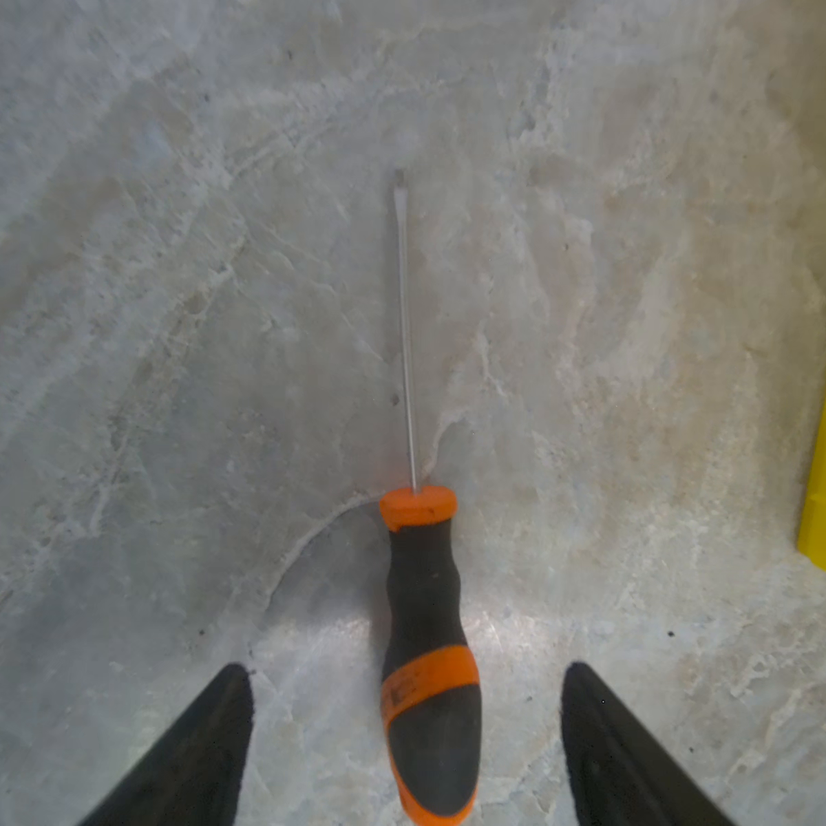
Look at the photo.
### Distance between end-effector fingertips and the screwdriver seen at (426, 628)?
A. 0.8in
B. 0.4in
A.

